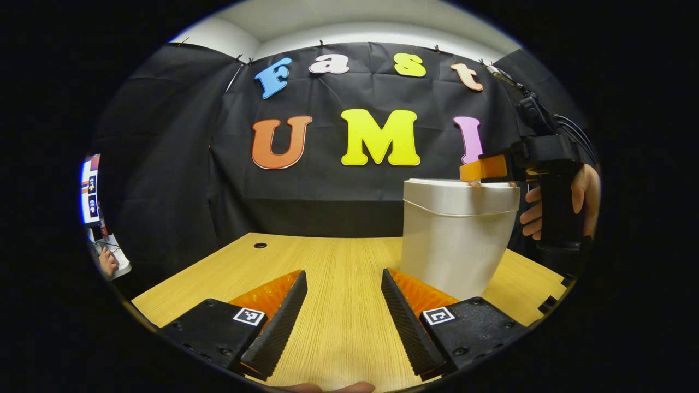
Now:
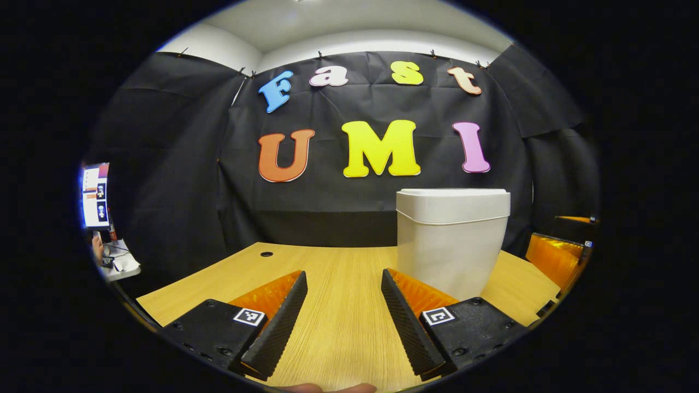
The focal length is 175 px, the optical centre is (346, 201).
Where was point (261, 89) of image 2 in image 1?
[257, 75]
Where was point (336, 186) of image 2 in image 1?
[333, 174]
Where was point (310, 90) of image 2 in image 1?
[309, 77]
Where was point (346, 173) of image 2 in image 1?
[344, 161]
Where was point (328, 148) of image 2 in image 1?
[326, 135]
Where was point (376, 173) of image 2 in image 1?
[375, 162]
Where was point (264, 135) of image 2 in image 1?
[258, 121]
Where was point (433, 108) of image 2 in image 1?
[434, 101]
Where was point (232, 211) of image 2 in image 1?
[224, 200]
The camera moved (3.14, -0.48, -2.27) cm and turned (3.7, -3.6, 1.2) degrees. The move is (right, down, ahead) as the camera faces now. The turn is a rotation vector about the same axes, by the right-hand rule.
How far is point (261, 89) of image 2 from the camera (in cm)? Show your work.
In image 1: (257, 75)
Lens distortion: too large to triangulate
Depth ≈ 74.5 cm
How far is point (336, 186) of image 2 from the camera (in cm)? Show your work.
In image 1: (333, 174)
Lens distortion: small
Corrected for the turn = (333, 174) rotated by (-3.7, 3.6, -1.2) degrees = (344, 186)
Shift in x = 344 - 336 = 8 px, too small to triangulate
Depth ≈ 72.6 cm
